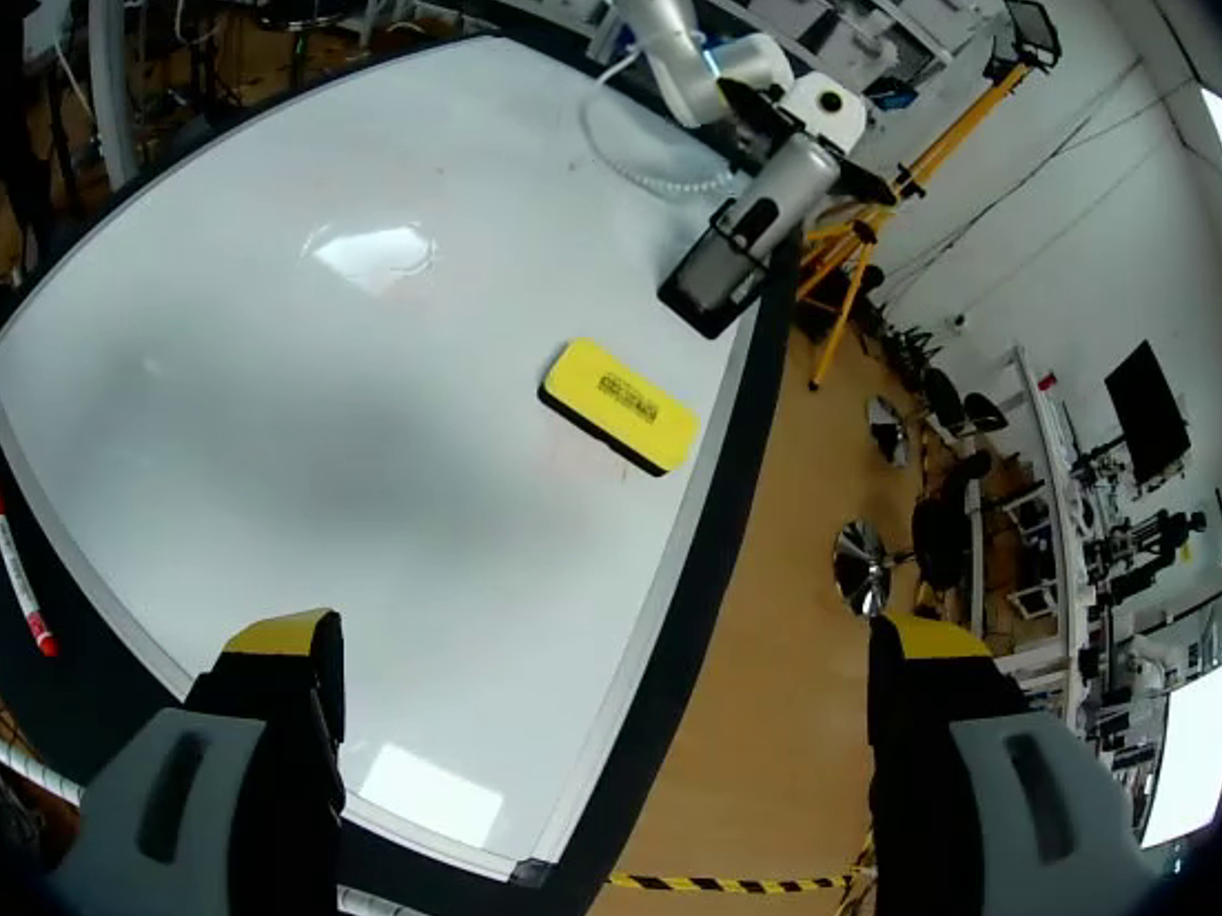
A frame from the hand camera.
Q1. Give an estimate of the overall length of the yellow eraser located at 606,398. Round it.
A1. 11 centimetres.

